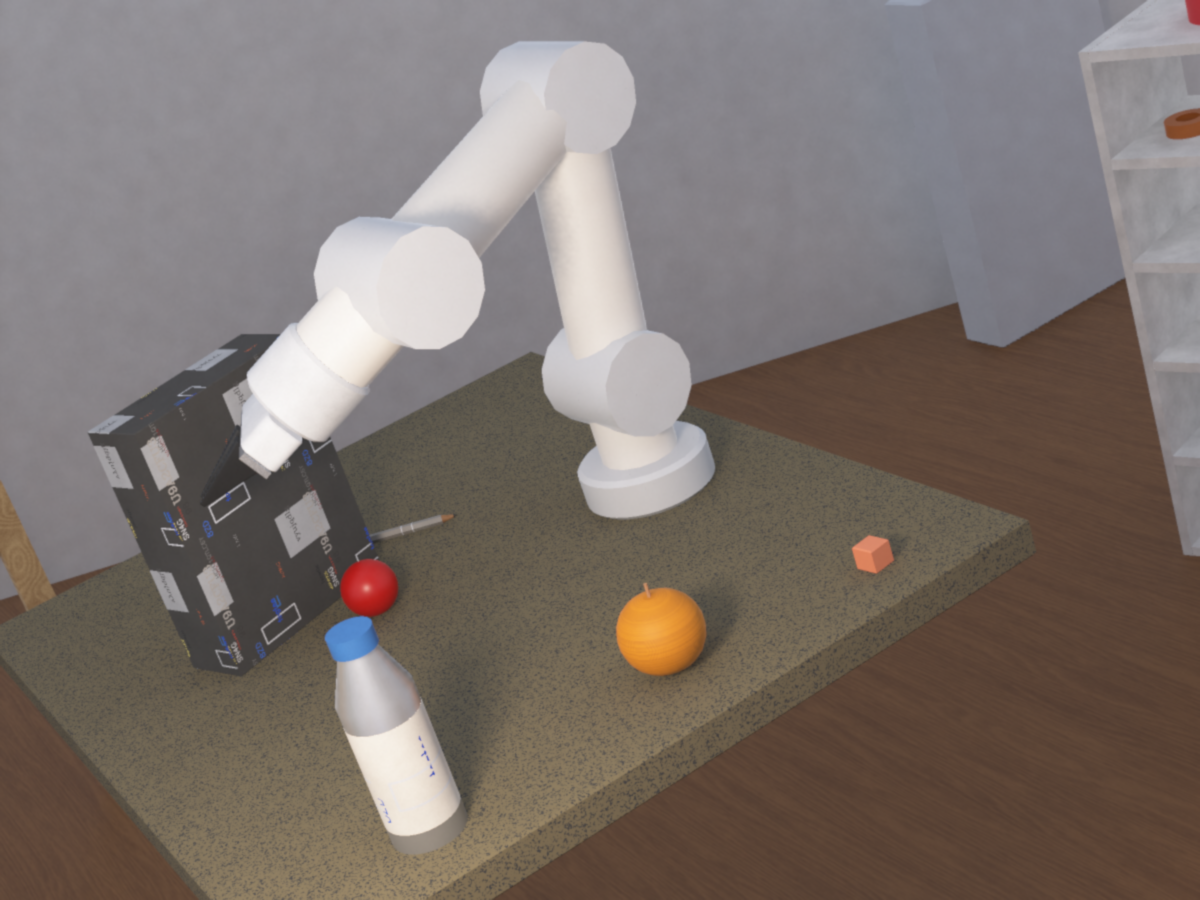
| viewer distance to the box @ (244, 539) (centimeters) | 153 |
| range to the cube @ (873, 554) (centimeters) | 137 |
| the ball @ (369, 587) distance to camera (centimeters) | 153 |
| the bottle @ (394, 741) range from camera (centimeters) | 120 |
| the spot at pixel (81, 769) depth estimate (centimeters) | 333 |
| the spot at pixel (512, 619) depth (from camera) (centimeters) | 148 |
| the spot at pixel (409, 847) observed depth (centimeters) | 123 |
